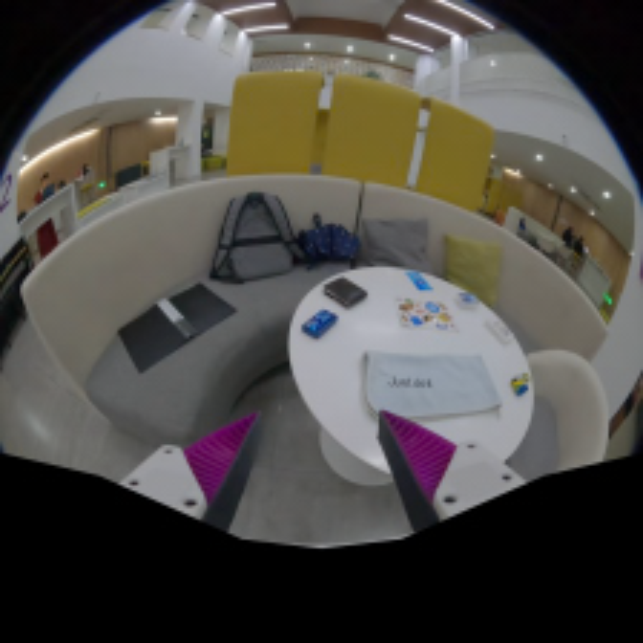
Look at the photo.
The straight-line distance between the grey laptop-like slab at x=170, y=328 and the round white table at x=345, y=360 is 28.7 inches.
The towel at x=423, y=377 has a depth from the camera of 22.6 inches.
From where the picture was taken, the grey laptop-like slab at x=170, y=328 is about 34.9 inches away.
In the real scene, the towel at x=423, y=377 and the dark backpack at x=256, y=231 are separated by 41.8 inches, point to point.
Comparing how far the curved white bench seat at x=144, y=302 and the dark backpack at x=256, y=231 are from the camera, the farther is the dark backpack.
